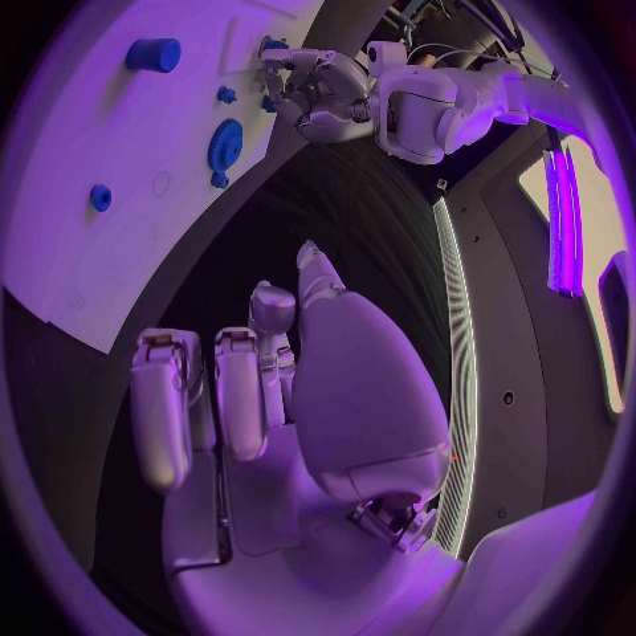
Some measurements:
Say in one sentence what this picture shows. It shows a fisheye view of two robotic hands beside a white surface with blue parts on it, under purple lighting.
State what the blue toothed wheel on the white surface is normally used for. A gear is normally used to pass turning motion from one part of a mechanism to another.
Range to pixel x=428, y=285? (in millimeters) 1292
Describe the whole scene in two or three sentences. A large robotic hand with pale, purple-lit fingers fills the lower part of a fisheye view, and another robotic arm reaches in at the top. The second hand is near a white work surface holding several blue parts, including a gear-like wheel and a cylinder. The surroundings are dark, with a bright strip and a glowing purple light on the right.
